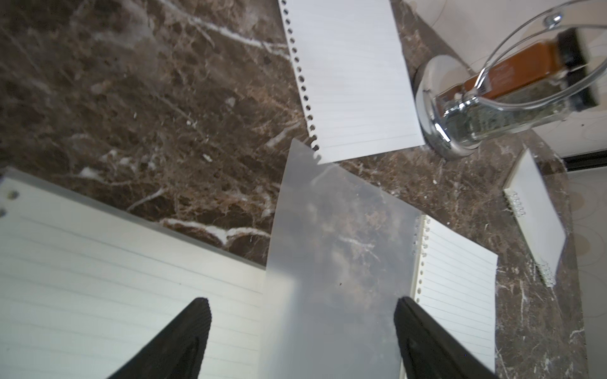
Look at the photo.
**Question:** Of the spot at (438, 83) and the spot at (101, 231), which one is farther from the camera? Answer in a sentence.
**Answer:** The spot at (438, 83) sits farther back.

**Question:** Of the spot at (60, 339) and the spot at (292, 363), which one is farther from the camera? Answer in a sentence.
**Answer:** The spot at (292, 363) sits farther back.

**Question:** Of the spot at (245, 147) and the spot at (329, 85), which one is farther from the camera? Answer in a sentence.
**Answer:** The spot at (329, 85) sits farther back.

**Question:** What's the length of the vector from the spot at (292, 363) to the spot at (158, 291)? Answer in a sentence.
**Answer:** It comes to 0.115m.

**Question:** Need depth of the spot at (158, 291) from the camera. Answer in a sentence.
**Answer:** Its depth is about 0.137m.

